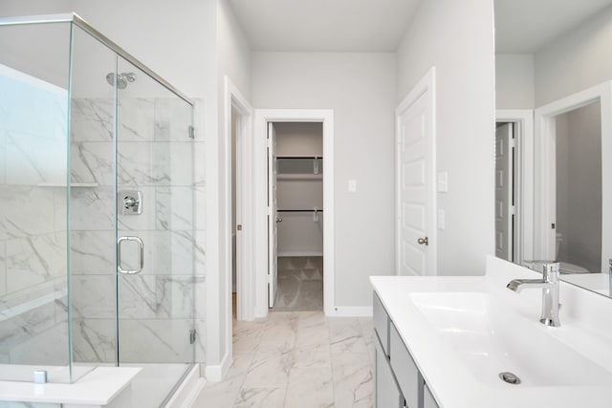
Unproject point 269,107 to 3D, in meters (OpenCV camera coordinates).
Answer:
(-0.37, -0.96, 3.04)

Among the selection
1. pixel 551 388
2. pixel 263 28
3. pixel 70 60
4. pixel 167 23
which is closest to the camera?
pixel 551 388

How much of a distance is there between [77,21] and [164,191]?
975 mm

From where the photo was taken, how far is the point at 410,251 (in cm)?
257

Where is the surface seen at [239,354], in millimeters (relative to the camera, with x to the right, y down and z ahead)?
(-520, 1175, 2387)

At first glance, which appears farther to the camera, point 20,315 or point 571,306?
point 20,315

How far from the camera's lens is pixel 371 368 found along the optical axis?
215 cm

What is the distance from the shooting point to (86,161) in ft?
4.74

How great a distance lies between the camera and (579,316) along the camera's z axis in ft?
3.10

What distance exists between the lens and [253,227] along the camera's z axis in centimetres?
305

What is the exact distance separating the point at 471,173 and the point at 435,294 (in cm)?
73

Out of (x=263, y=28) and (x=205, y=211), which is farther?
(x=263, y=28)

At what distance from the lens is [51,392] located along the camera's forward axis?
1060 millimetres

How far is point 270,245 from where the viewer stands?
3211mm

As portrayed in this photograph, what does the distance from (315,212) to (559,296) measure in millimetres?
4935

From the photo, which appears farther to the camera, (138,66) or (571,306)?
(138,66)

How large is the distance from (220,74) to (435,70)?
144 centimetres

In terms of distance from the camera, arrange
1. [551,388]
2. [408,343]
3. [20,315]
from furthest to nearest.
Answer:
[20,315] → [408,343] → [551,388]

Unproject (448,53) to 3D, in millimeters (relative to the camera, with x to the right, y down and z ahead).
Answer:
(850, -904, 1824)

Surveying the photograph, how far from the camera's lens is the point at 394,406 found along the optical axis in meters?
1.04

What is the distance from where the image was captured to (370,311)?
3.09 m

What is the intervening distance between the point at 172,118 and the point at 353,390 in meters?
2.05

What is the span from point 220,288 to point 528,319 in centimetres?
169
